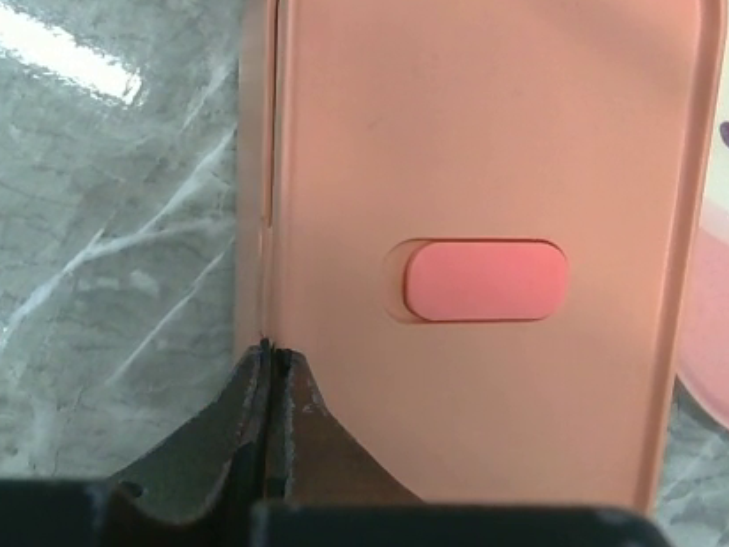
Question: For point (607, 273) and point (724, 399), which is farther from the camera? Tell me briefly.
Answer: Point (724, 399), it's more distant.

Question: How much distance separates the camera from point (296, 367)? Tell me briefly.
Answer: The depth is 5.1 inches.

Question: Is distance camera to point (713, 208) smaller than 20 inches?
Answer: yes

Question: Work out whether point (204, 197) or point (374, 330) is the more distant one. Tell me briefly.
Answer: Point (204, 197), by depth.

Question: What depth does the camera see point (485, 262) at? Tell me briefly.
Answer: Around 6.3 inches.

